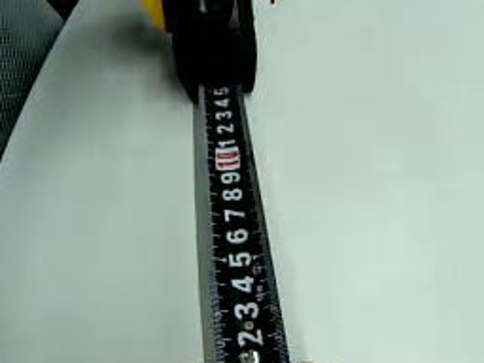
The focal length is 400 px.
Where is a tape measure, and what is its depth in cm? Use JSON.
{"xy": [250, 356], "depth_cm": 11.9}
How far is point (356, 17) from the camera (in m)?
0.272
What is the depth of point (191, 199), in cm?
17.7
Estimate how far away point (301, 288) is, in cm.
14.8
